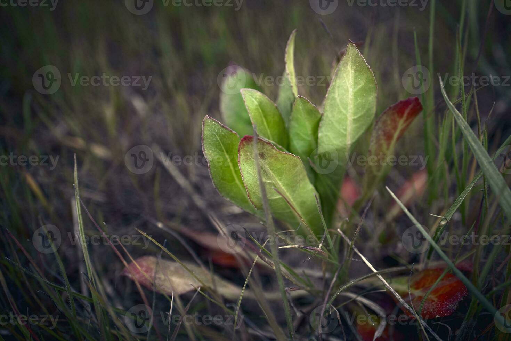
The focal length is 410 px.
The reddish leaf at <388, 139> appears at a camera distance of 0.212 m.
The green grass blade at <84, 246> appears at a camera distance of 0.175 m.
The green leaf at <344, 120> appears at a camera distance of 0.201 m.
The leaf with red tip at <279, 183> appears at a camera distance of 0.191 m.
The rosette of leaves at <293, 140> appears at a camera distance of 0.212 m.
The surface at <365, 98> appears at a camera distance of 0.196 m.
